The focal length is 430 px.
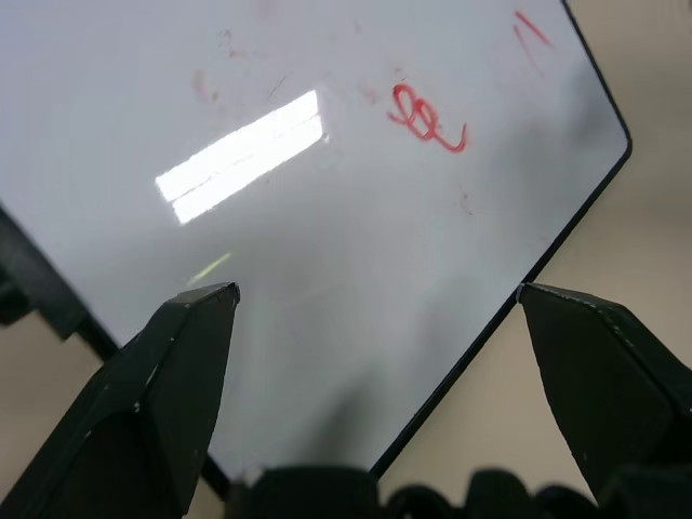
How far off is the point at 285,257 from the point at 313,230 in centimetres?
1.3

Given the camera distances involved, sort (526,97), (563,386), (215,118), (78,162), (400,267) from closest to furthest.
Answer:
1. (563,386)
2. (78,162)
3. (215,118)
4. (400,267)
5. (526,97)

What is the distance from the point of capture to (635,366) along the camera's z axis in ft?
0.22

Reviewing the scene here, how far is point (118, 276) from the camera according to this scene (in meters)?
0.11

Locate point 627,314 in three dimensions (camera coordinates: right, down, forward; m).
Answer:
(0.050, 0.009, 0.075)

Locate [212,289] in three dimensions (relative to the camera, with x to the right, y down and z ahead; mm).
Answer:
(-31, 6, 100)

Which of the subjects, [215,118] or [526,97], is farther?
[526,97]

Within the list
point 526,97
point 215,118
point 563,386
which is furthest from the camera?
point 526,97

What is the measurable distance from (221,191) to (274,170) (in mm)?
19

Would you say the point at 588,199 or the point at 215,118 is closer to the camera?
the point at 215,118

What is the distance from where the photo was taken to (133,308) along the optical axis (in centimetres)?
10.7

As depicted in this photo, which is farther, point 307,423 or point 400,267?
point 400,267

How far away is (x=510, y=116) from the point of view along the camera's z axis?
0.634ft

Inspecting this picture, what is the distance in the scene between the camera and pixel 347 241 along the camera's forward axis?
14.2 cm

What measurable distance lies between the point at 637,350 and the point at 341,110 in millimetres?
116

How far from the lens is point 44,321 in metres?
0.09

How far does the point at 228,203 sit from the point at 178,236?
0.056 feet

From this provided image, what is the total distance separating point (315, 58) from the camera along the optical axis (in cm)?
14.6

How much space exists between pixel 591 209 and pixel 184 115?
19.4 cm

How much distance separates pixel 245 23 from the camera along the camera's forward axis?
136 millimetres

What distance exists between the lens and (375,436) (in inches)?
5.38

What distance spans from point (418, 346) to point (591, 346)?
3.08 inches

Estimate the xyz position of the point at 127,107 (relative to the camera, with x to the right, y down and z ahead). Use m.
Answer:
(-0.059, -0.041, 0.114)
